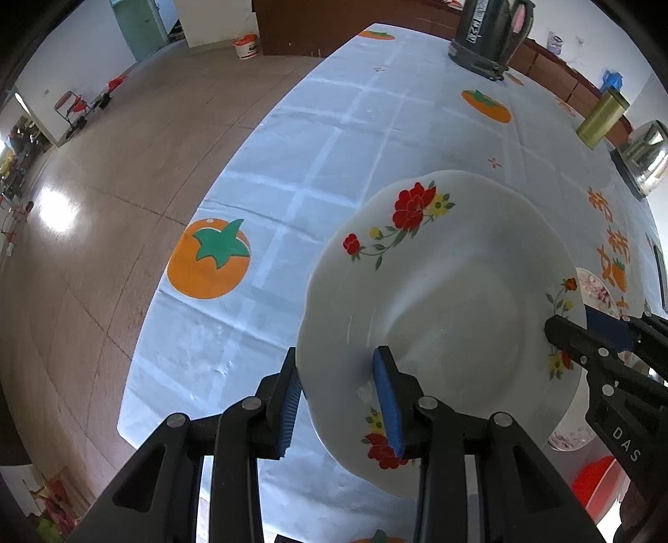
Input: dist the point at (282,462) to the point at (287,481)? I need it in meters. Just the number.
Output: 0.019
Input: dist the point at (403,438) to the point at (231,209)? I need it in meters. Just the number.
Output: 0.234
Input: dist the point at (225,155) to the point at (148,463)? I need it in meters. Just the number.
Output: 1.623
